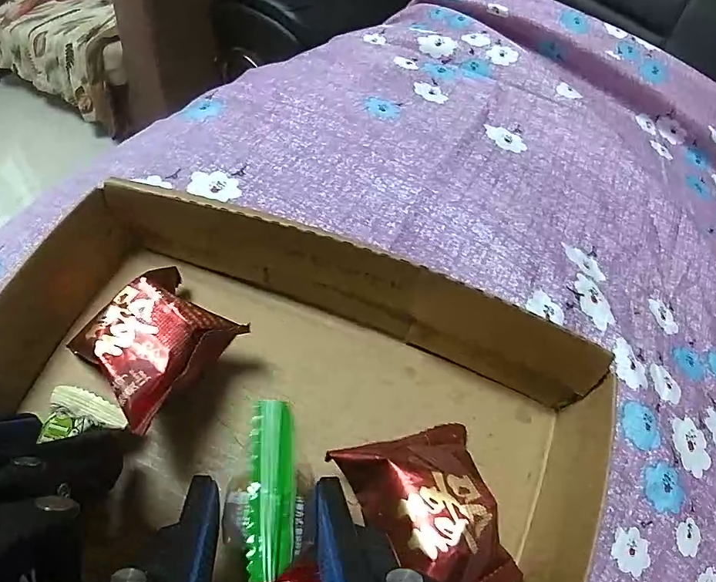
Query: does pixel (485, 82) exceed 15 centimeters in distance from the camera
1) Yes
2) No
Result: 1
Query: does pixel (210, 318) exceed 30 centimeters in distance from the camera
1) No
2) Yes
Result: 1
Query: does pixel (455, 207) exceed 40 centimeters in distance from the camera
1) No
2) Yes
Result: 1
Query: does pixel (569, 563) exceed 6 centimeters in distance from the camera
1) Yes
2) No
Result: 1
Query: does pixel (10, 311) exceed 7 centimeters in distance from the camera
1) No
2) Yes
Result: 2
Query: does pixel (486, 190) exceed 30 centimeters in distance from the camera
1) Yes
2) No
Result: 2
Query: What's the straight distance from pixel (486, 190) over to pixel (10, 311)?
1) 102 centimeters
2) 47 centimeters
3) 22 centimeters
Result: 3
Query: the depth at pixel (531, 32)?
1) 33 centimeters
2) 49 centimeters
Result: 1
